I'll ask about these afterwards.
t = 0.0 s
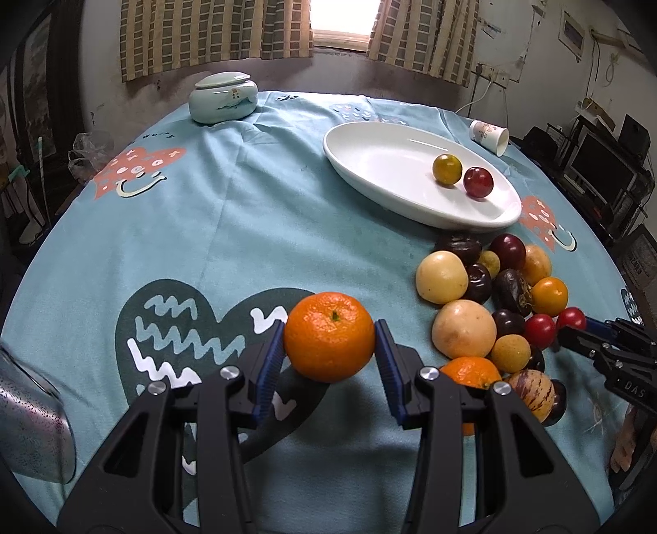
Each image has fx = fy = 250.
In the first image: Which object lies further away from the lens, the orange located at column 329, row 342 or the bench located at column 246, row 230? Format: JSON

{"value": "bench"}

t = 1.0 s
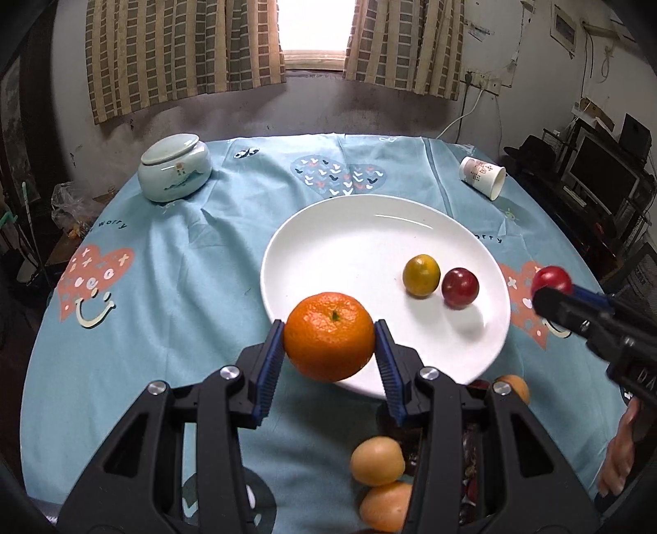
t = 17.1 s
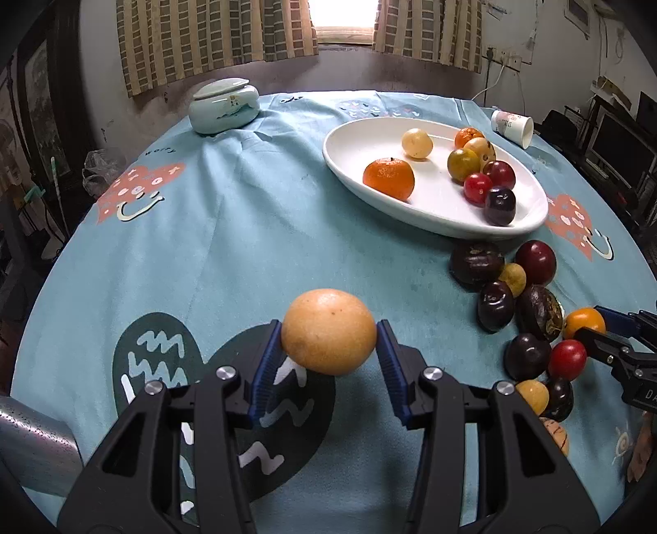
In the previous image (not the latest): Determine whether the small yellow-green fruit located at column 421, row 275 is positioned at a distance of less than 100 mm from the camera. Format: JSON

{"value": false}

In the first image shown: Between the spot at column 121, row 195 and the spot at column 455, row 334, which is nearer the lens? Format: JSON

{"value": "spot at column 455, row 334"}

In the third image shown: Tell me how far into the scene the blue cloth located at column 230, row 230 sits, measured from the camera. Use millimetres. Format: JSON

{"value_mm": 203}

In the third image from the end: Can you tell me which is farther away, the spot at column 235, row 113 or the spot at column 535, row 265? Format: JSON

{"value": "spot at column 235, row 113"}

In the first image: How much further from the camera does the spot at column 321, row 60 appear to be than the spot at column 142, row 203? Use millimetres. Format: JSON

{"value_mm": 601}

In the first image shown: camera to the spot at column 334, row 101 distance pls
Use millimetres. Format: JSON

{"value_mm": 472}

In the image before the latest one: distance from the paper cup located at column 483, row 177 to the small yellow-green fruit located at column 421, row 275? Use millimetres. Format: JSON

{"value_mm": 311}

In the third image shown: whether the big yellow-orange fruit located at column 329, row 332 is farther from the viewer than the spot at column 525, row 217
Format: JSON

{"value": false}

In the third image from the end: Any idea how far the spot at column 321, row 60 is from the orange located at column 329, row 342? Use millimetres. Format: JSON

{"value_mm": 1117}

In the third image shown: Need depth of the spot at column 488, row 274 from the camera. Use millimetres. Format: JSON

{"value_mm": 142}

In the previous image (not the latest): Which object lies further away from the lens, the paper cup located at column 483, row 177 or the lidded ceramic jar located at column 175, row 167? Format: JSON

{"value": "paper cup"}

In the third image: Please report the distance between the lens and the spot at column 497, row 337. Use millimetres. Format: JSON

{"value_mm": 136}

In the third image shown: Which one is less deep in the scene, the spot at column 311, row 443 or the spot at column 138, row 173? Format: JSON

{"value": "spot at column 311, row 443"}

